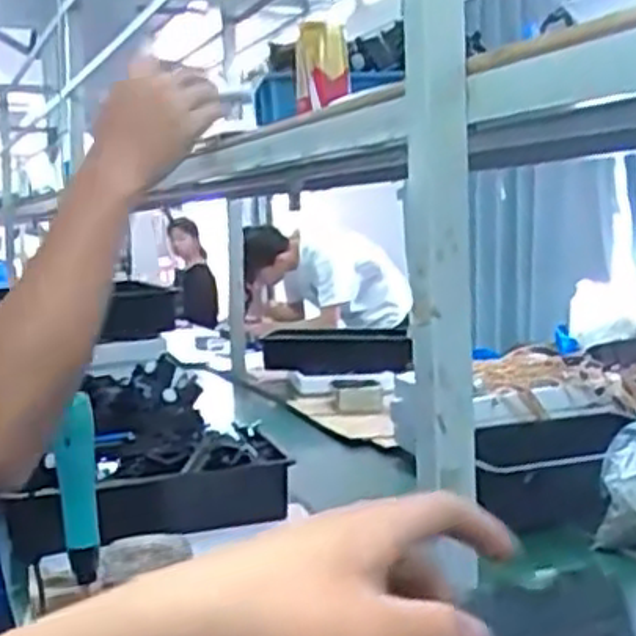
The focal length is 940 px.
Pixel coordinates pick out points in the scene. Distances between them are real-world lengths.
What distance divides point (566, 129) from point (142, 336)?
4.019 ft

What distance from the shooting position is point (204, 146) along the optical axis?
1.609m

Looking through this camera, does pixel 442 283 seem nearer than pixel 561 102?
Yes

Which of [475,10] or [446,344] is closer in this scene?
[446,344]

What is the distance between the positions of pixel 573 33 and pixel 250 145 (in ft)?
2.786

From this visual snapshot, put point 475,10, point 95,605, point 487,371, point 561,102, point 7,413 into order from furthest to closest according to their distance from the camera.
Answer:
1. point 487,371
2. point 475,10
3. point 561,102
4. point 7,413
5. point 95,605

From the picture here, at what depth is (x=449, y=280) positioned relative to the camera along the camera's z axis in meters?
0.799

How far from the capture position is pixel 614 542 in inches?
51.34

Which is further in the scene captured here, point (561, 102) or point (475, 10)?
point (475, 10)

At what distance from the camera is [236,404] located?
116.15 inches

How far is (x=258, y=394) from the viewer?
290.9 centimetres

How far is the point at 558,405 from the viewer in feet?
5.759

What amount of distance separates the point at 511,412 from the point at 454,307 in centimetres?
94.2

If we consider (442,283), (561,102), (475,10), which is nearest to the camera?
(442,283)

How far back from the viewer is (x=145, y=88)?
832 mm

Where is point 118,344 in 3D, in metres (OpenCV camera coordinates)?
(-0.416, 0.055, 1.979)

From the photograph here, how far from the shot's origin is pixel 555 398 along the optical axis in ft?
5.779

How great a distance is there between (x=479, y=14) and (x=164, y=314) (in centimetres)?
99.1

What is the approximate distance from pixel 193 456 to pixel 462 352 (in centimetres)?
73.2

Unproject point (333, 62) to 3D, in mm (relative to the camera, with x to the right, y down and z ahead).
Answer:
(24, -388, 1408)

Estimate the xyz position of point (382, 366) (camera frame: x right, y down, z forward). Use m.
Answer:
(0.174, 0.131, 2.518)

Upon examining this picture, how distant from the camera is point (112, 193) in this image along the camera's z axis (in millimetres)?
773

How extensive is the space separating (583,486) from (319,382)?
1317mm
